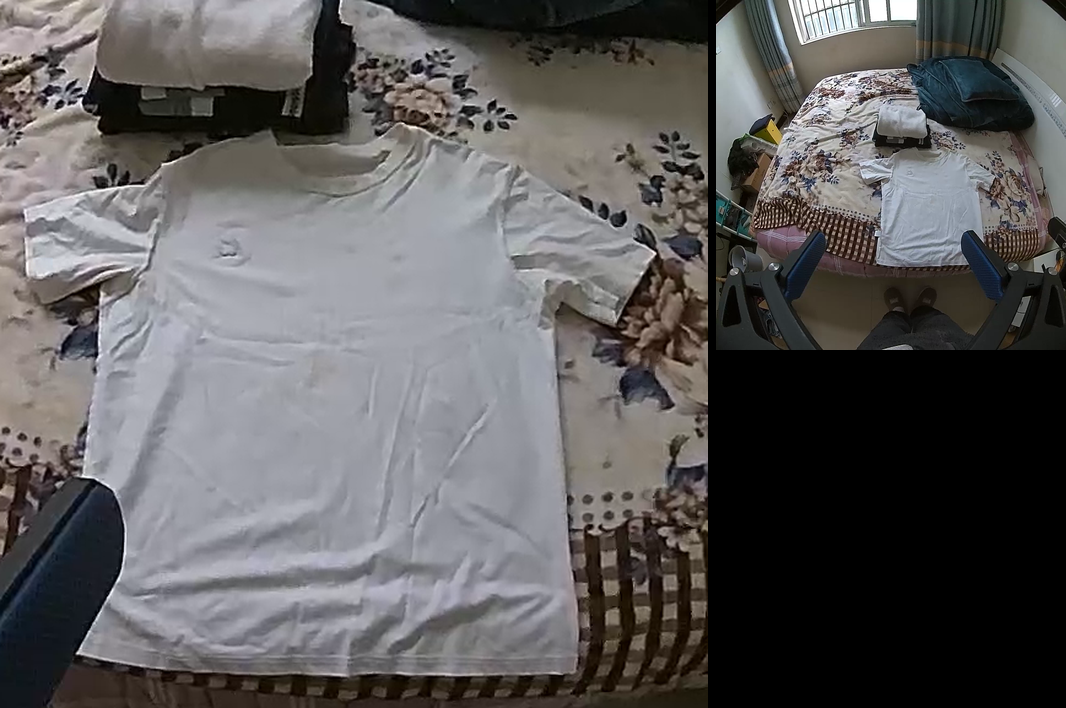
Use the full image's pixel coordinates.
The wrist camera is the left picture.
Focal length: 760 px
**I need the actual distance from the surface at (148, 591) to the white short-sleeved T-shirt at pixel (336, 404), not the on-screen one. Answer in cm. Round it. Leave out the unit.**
28

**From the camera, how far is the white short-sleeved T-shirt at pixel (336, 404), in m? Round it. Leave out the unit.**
0.80

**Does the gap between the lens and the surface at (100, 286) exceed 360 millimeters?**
yes

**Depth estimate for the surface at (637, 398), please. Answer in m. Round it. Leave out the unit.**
0.79

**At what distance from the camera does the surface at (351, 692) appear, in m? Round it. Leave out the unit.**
0.69

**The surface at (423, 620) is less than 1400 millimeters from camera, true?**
yes

